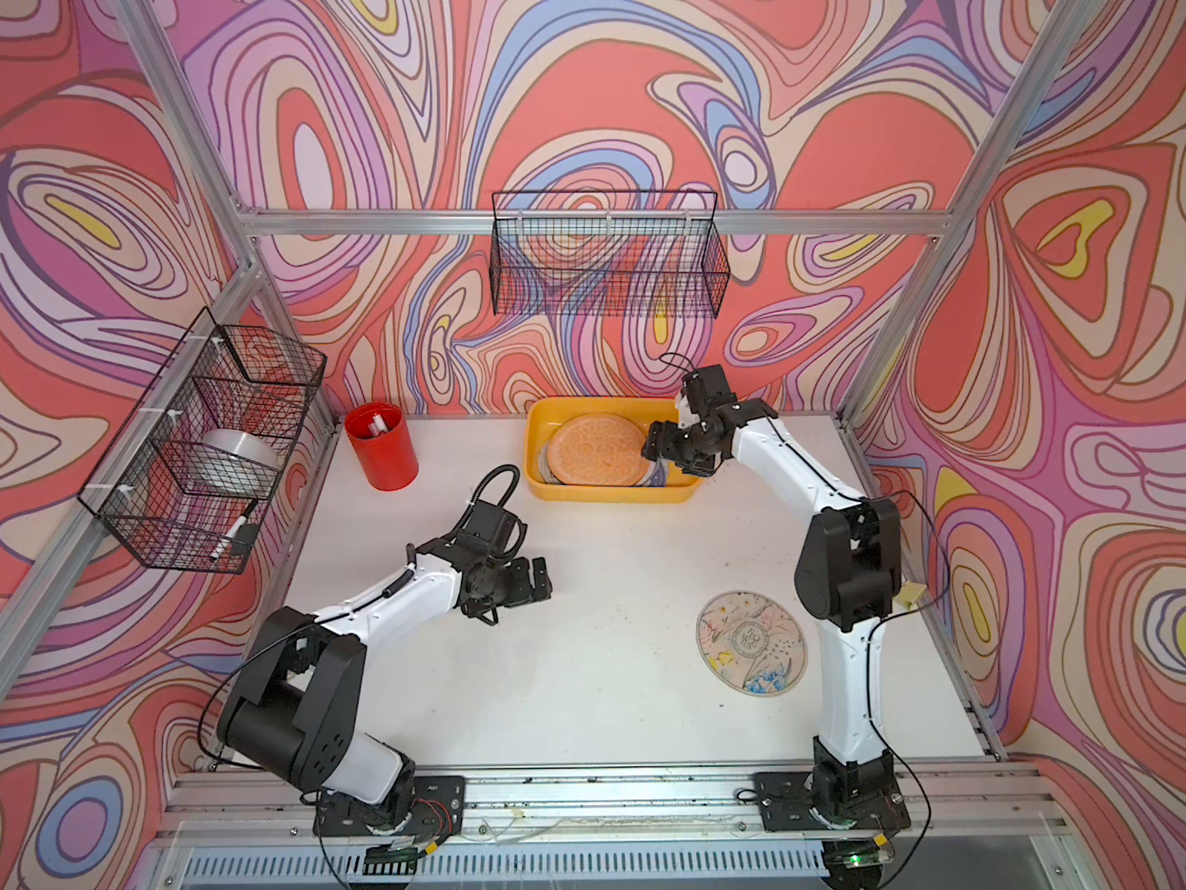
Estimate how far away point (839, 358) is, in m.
1.16
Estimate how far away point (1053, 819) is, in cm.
75.0
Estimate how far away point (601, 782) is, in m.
0.78
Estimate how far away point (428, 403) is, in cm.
123.4
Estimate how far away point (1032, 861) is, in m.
0.72
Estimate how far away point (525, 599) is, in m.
0.80
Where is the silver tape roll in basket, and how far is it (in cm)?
(230, 462), 70.9 cm
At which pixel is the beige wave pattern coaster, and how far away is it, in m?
(749, 641), 0.898 m
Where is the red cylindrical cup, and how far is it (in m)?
(381, 434), 1.020 m
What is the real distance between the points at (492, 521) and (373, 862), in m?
0.49
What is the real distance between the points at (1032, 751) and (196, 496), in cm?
124.1
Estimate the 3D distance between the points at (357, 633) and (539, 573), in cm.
37.5
